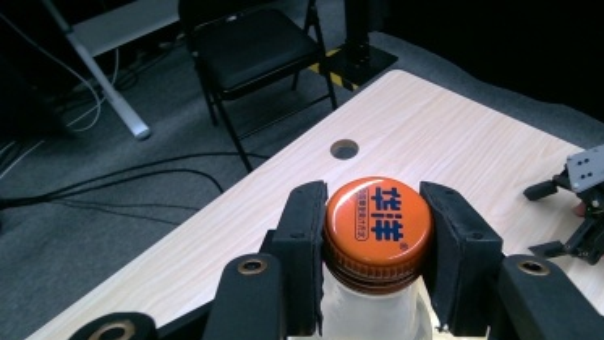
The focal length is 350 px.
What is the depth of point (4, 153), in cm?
167.1
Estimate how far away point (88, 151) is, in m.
1.632
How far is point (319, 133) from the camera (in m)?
0.643
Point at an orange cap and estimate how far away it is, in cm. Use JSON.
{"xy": [378, 222], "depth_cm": 8.9}
